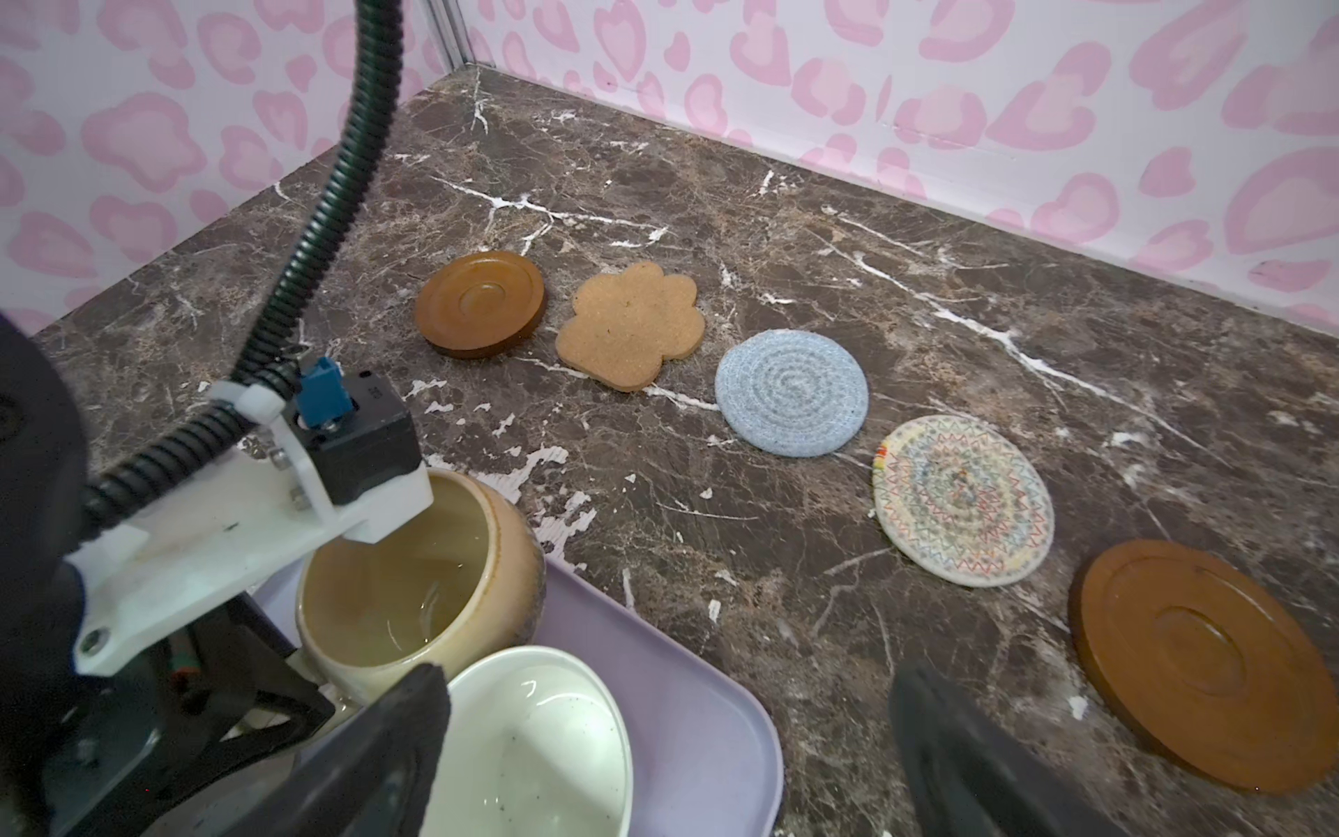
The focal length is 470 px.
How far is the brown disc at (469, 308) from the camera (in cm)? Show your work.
Actual size ≈ 10.8 cm
Edges: (417, 326), (543, 284)
Size in the image = √((543 − 417)² + (326 − 284)²) = 133 px
Depth = focal length × actual size / size in the image = 470 × 10.8 / 133 = 38.2 cm
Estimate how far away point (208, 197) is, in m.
0.54
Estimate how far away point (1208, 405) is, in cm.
32.3
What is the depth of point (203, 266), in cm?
46.1
